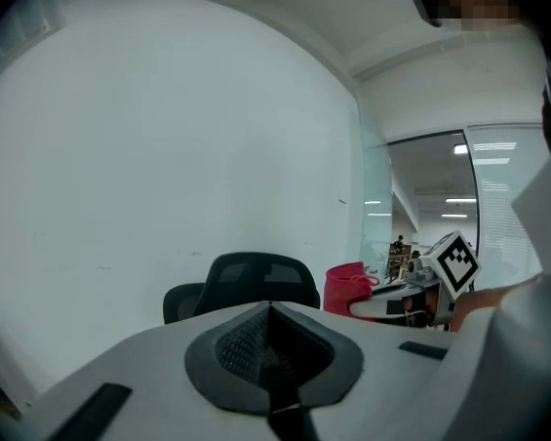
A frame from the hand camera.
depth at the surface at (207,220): 0.439 meters
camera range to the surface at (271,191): 0.585 meters
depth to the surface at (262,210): 0.558 meters
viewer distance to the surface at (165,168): 0.367 meters
